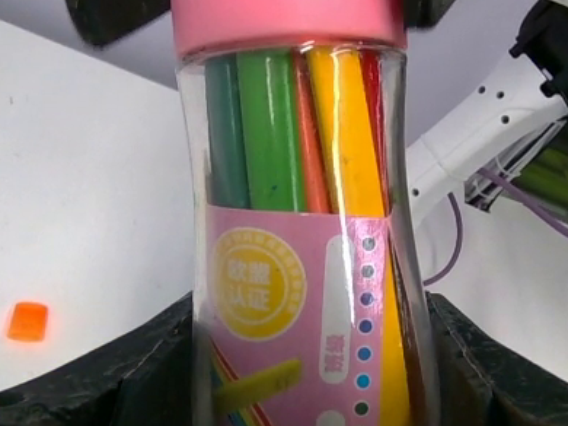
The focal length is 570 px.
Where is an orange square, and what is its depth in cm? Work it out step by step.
Location: (29, 315)
Edge pixels: (25, 340), (30, 302)
Size in pixels = sqrt((30 - 25)^2 + (340 - 302)^2) = 38 px
Real size: about 3.3 cm
Depth = focal length * real size / size in pixels = 570 * 3.3 / 38 = 49.5 cm
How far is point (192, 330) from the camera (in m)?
0.11
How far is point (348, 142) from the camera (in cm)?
9.1
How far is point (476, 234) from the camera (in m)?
0.87
